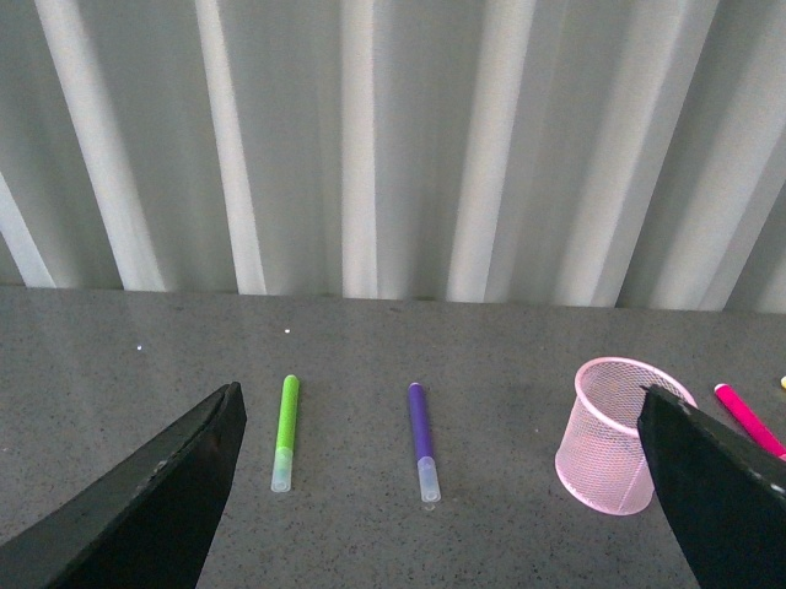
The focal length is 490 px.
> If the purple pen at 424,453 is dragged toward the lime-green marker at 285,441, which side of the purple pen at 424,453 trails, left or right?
right
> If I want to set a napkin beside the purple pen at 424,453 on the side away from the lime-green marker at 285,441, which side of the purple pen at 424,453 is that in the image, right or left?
right
